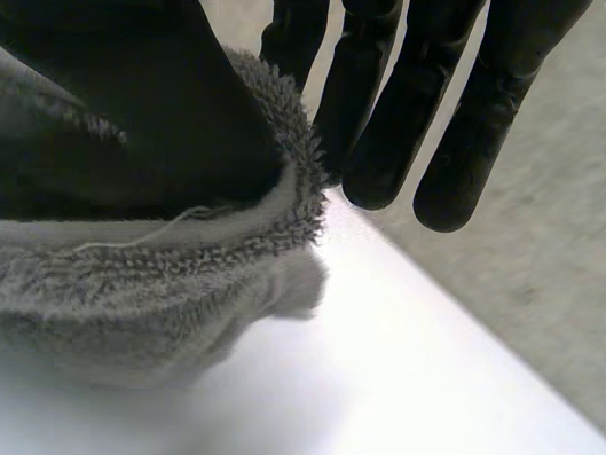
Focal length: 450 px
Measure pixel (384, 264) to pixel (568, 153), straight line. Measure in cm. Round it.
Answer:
27 cm
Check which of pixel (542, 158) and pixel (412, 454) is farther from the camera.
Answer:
pixel (542, 158)
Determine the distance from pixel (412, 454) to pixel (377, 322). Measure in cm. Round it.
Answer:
15 cm
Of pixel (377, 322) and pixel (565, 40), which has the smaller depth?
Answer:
pixel (377, 322)
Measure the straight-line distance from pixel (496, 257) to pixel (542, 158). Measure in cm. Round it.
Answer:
14 cm
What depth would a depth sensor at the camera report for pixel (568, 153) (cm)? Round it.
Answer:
55 cm
